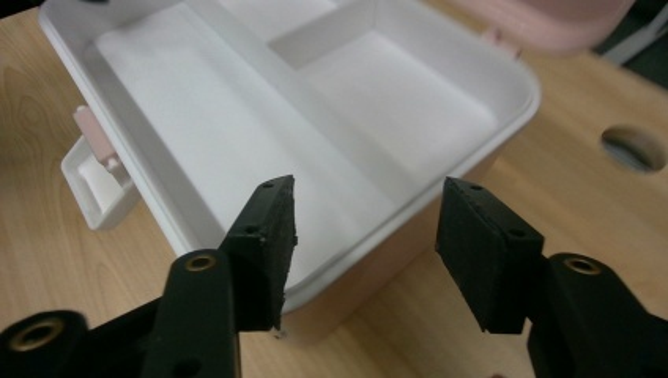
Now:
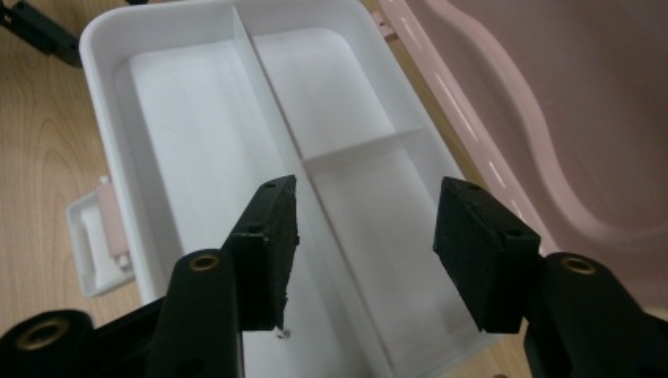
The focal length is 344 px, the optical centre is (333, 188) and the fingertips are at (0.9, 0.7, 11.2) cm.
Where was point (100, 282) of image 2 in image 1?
[103, 211]
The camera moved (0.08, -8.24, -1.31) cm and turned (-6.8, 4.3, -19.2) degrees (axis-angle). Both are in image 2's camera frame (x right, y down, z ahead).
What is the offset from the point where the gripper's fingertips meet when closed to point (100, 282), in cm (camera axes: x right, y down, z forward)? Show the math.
Match in image 1: (103, 211)
Lens distortion: small
Corrected for the turn = (103, 211) rotated by (6.8, -4.3, 19.2) degrees = (73, 84)
Parallax in y = 84 - 282 = -198 px
Pixels from centre = 84 - 188 = -104 px
Depth = (focal length · move down - pixels from centre · move ahead) / parallax = (344 · (-8.24) - (-104) · (-1.31)) / (-198) = (-2834.56 - 136.24) / (-198) = -2970.8 / (-198) = 15.0 cm
Right of the camera ≈ -10.3 cm
Down from the camera ≈ 4.2 cm
Offset = (right, down, depth) - fingertips = (-10.3, 4.2, 15.0) - (0.9, 0.7, 11.2) = (-11.2, 3.5, 3.8) cm
Would the fingertips close on that exact spot? no
